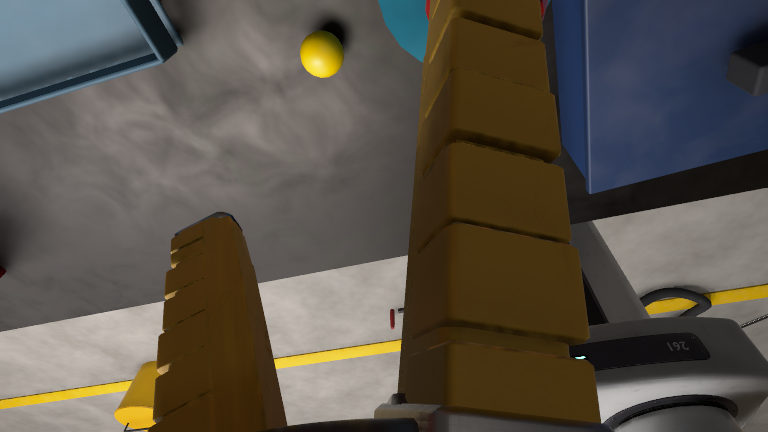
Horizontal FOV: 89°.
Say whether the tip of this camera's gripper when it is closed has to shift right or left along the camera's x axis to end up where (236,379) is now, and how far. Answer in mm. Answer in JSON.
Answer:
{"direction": "left", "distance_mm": 36}

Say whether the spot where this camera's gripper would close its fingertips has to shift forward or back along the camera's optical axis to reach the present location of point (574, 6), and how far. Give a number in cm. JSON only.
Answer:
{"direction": "forward", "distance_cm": 9.7}

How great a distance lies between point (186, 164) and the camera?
366 mm

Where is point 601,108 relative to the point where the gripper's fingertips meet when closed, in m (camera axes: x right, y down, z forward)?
(0.139, -0.059, 0.115)

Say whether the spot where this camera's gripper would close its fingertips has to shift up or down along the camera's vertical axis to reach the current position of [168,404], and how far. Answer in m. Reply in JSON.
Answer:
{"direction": "down", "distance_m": 0.053}

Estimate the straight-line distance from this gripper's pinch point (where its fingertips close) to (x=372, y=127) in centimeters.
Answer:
21.2

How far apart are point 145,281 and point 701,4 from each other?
56.5 centimetres

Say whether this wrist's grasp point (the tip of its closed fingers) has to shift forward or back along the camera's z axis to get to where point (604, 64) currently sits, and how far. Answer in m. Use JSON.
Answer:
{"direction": "forward", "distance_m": 0.096}

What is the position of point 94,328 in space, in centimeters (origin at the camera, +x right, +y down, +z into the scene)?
(-146.8, 57.0, 199.7)

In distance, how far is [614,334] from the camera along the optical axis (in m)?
0.47

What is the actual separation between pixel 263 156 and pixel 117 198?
16.3cm

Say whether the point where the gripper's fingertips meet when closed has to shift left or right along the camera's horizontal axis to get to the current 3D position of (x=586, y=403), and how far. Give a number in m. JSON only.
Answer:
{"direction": "right", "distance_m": 0.018}

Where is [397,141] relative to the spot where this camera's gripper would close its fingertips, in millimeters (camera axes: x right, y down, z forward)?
(10, -56, 210)

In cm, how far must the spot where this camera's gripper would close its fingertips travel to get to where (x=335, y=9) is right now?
19.9

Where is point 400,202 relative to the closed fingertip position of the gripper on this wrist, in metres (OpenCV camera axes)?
(0.014, -0.003, 0.256)

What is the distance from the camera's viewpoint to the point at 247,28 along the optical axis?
289 mm

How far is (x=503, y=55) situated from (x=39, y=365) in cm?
306.5

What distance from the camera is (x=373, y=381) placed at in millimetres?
2367

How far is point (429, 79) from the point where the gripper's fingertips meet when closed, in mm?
71

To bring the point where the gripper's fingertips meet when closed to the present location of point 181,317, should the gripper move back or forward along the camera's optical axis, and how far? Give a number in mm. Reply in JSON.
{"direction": "back", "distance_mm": 34}
